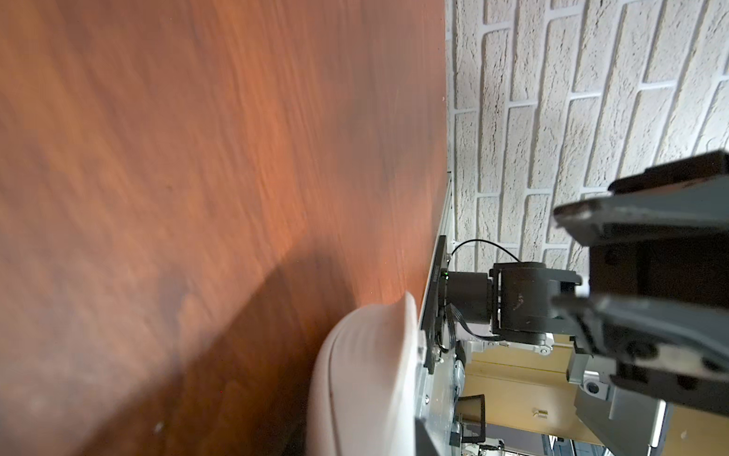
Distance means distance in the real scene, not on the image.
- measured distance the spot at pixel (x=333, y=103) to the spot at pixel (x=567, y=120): 594 mm
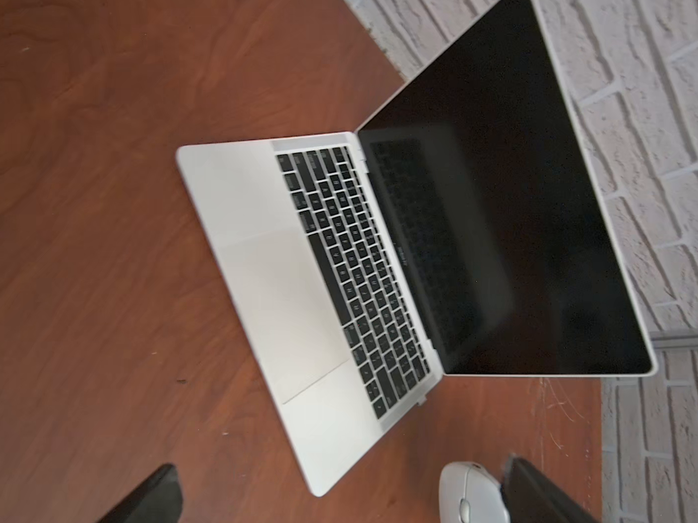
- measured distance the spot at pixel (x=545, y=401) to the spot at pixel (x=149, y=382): 585 mm
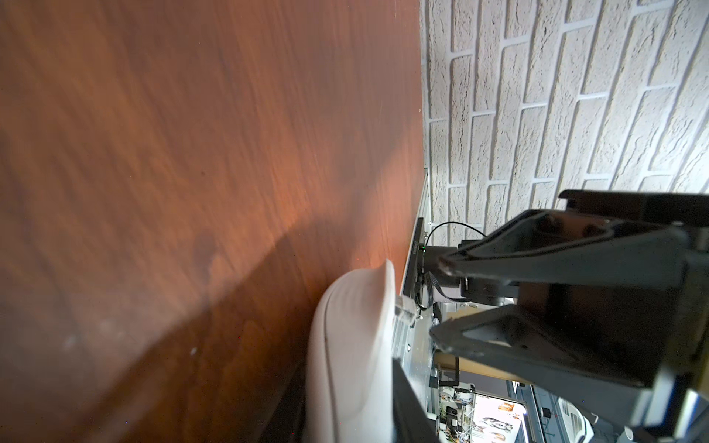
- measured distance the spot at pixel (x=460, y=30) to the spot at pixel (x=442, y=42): 35 mm
